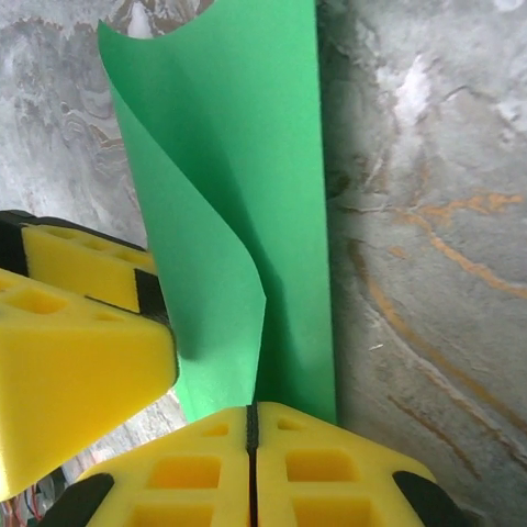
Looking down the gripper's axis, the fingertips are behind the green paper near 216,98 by 31 mm.
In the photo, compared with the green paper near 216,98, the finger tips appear lower.
